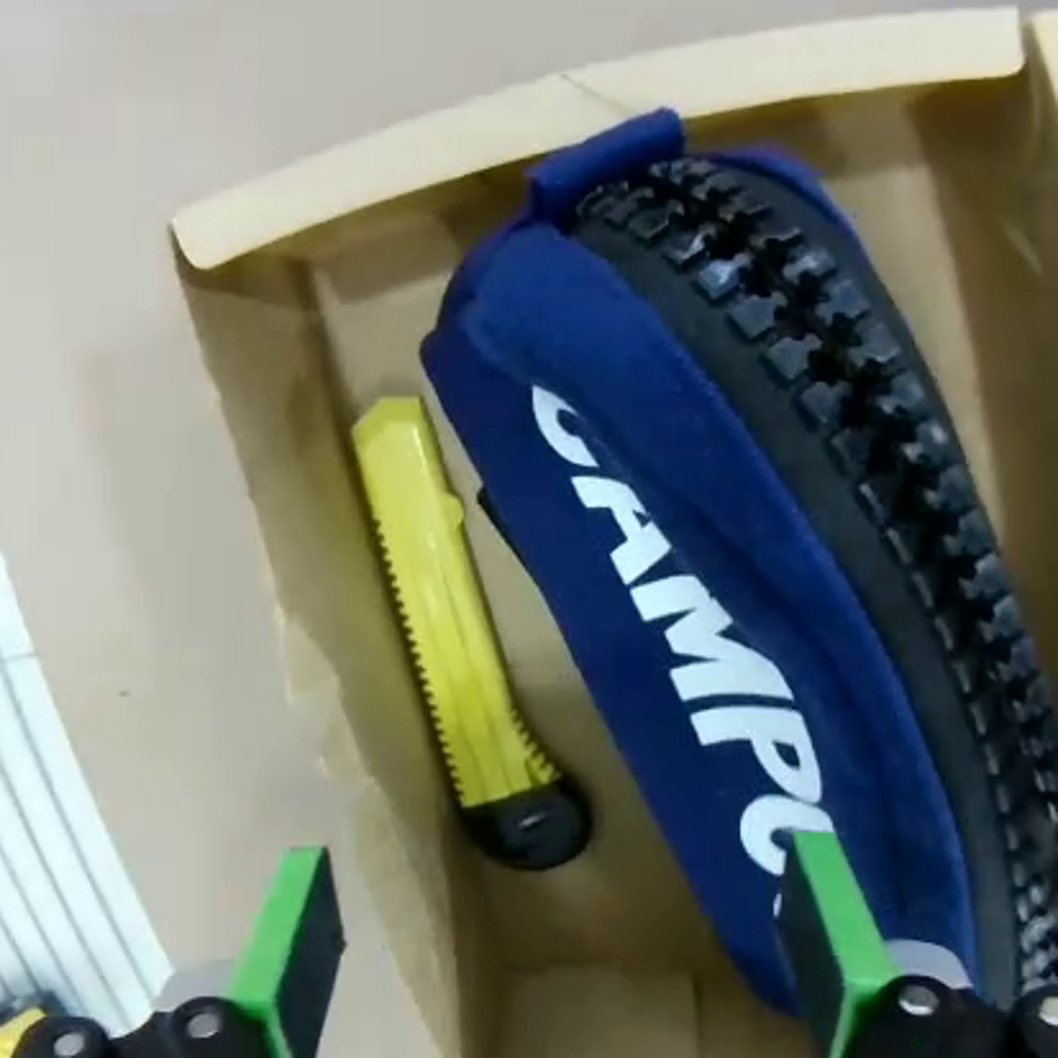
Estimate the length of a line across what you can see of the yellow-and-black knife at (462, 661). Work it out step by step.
Real span ~ 14.6 cm
Endpoints: (361, 418), (549, 867)
Span in the image = sqrt((549 - 361)**2 + (867 - 418)**2) = 487 px
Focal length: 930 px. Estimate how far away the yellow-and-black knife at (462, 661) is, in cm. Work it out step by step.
Distance = focal length * real span / span in the image = 930 * 14.6 / 487 = 27.9 cm
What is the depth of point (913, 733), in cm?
13.7
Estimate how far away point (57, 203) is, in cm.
24.9
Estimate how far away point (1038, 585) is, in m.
0.233
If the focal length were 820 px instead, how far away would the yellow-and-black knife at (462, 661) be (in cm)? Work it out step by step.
Distance = focal length * real span / span in the image = 820 * 14.6 / 487 = 24.6 cm
